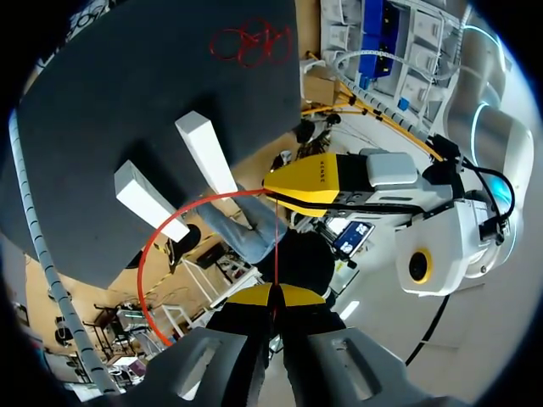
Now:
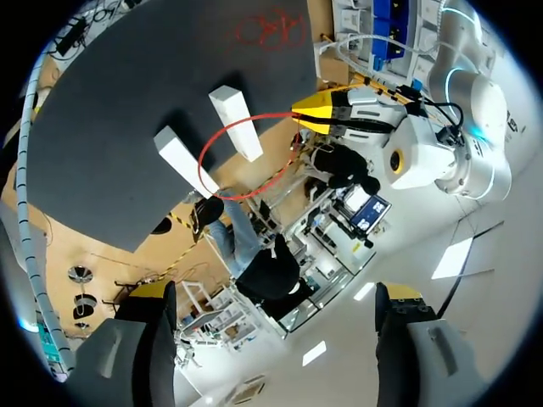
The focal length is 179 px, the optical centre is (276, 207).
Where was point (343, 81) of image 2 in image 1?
[327, 102]
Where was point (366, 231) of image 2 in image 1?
[349, 254]
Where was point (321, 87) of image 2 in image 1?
[304, 108]
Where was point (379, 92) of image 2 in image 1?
[364, 112]
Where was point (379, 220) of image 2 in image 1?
[363, 242]
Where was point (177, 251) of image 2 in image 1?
[155, 276]
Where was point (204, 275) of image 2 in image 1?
[185, 299]
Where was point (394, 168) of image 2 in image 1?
[415, 277]
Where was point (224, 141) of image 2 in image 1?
[193, 175]
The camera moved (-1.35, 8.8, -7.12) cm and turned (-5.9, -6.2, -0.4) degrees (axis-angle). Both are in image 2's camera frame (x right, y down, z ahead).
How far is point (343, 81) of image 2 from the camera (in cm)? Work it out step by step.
Same point in image 1: (327, 102)
Lens distortion: too large to triangulate
Depth ≈ 122.9 cm
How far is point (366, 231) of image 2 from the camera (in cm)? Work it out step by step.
Same point in image 1: (349, 254)
Lens distortion: too large to triangulate
Depth ≈ 222.6 cm
